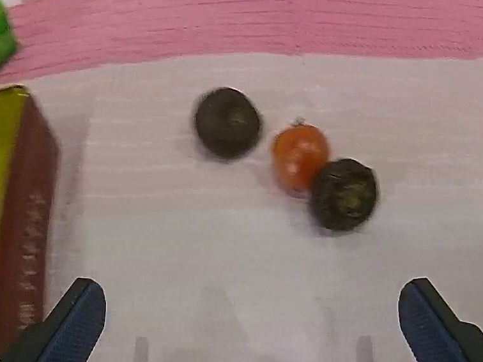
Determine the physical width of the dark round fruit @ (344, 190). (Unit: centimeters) Looks like 3.3 cm.
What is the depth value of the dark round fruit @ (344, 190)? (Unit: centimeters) It's 18.4 cm away.
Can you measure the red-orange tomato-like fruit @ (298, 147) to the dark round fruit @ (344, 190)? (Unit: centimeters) Roughly 3.3 cm.
